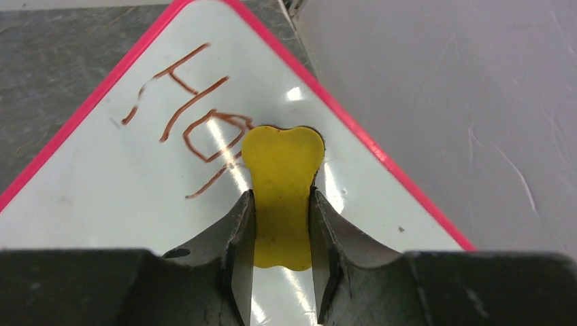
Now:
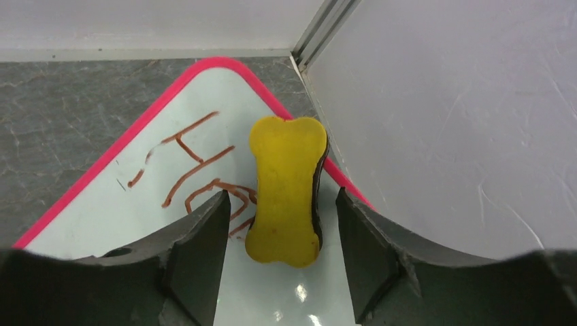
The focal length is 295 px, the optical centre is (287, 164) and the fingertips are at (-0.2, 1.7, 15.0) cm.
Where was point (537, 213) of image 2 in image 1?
[524, 153]
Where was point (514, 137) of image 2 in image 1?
[507, 75]
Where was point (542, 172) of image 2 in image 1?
[532, 110]
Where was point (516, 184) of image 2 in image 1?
[506, 124]
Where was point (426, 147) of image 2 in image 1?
[419, 91]
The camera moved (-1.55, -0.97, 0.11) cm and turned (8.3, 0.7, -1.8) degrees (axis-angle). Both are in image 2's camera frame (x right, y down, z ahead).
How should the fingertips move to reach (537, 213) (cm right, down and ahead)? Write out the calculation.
Same point in image 1: (524, 153)
Lens distortion: small
With the camera's turn undone = (524, 153) rotated by (-8.3, -0.7, 1.8) degrees = (519, 203)
Parallax in x = 519 − 537 = -18 px
Pixels from centre = 519 − 287 = 232 px
Depth = (focal length × move right − pixels from centre × move ahead) / parallax = (295 × (-1.55) − 232 × 0.11) / (-18) = (-457.25 − 25.52) / (-18) = -482.77 / (-18) = 26.8 cm
Right of the camera ≈ 23.1 cm
Down from the camera ≈ 4.6 cm
Offset = (right, down, depth) − fingertips = (23.1, 4.6, 26.8) − (-0.2, 1.7, 15.0) = (23.3, 2.9, 11.8) cm
Would the fingertips close on that exact spot? no
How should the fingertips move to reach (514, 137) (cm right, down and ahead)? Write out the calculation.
Same point in image 1: (507, 75)
Lens distortion: small
With the camera's turn undone = (507, 75) rotated by (-8.3, -0.7, 1.8) degrees = (497, 127)
Parallax in x = 497 − 514 = -17 px
Pixels from centre = 497 − 287 = 210 px
Depth = (focal length × move right − pixels from centre × move ahead) / parallax = (295 × (-1.55) − 210 × 0.11) / (-17) = (-457.25 − 23.1) / (-17) = -480.35 / (-17) = 28.3 cm
Right of the camera ≈ 22.1 cm
Down from the camera ≈ -2.6 cm
Offset = (right, down, depth) − fingertips = (22.1, -2.6, 28.3) − (-0.2, 1.7, 15.0) = (22.3, -4.3, 13.3) cm
Would the fingertips close on that exact spot? no
